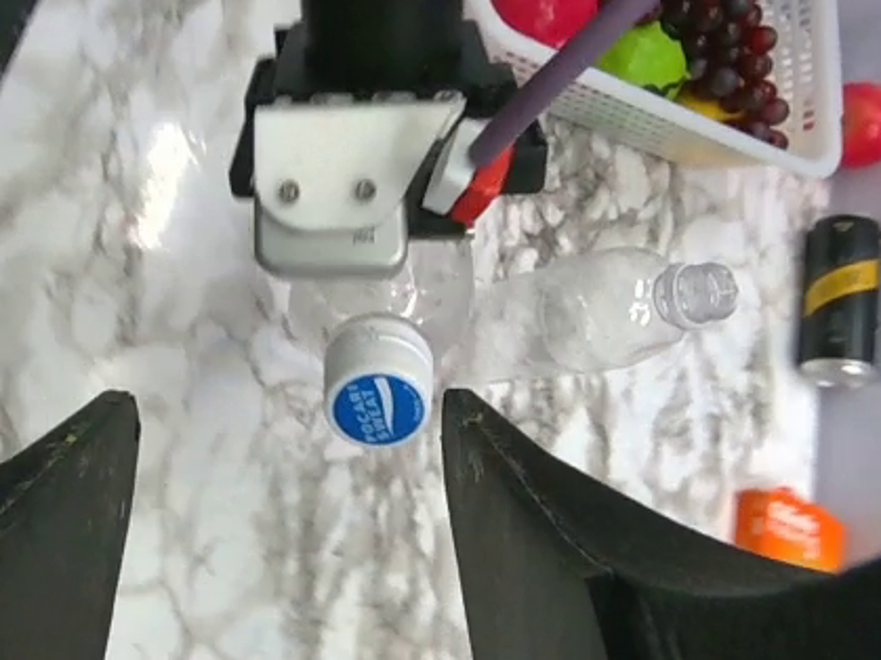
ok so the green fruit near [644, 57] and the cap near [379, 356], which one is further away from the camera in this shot The green fruit is the farther one.
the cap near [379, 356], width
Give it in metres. I'd estimate 0.029 metres.
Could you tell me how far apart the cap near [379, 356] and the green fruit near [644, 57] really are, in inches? The distance is about 17.7 inches.
